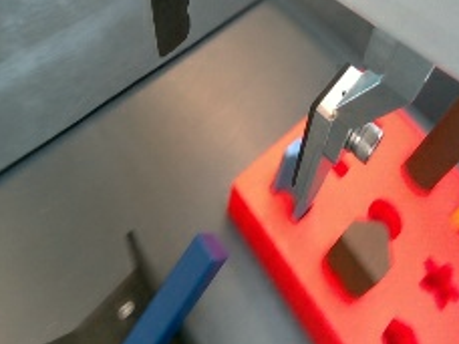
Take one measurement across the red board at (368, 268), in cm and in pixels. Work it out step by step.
Real size ≈ 19.5 cm
Edges: (298, 315), (452, 212)
Apparent size = √((452 − 298)² + (315 − 212)²) = 185 px
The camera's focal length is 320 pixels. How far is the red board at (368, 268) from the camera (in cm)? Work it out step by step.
Distance = focal length × real size / apparent size = 320 × 19.5 / 185 = 33.7 cm
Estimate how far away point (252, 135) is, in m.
0.426
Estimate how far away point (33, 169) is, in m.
0.372
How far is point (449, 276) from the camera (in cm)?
31.8
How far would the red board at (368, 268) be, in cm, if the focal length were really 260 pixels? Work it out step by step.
Distance = focal length × real size / apparent size = 260 × 19.5 / 185 = 27.4 cm
